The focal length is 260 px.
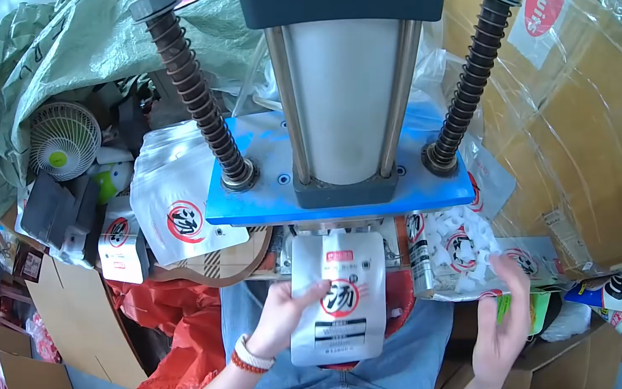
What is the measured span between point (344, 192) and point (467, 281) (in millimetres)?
305

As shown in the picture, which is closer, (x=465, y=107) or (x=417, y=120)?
(x=465, y=107)

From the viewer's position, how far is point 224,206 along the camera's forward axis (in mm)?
209

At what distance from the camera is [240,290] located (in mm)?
485

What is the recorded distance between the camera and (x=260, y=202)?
206 mm

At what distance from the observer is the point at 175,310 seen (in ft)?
2.951

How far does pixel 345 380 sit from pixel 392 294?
0.942ft

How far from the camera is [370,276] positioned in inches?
12.78

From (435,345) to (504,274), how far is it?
14.57 inches

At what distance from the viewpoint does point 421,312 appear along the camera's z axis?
493 mm

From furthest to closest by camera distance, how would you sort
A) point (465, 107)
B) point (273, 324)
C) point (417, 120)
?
point (273, 324) > point (417, 120) > point (465, 107)

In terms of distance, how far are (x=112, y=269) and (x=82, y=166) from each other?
0.796ft

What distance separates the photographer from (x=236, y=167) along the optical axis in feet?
0.661

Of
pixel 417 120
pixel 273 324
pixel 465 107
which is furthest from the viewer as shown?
pixel 273 324

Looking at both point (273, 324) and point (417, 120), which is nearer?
point (417, 120)

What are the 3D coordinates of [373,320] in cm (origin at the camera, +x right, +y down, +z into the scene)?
(8.6, 17.2, 31.3)

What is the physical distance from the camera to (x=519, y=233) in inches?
10.25

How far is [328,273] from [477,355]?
218 mm

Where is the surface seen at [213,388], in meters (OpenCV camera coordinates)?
(-0.138, 0.282, 0.272)

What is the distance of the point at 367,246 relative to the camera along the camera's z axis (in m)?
0.336

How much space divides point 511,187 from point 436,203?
15.7 centimetres

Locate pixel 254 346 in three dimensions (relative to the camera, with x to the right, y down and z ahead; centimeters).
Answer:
(-7.0, 19.2, 27.8)
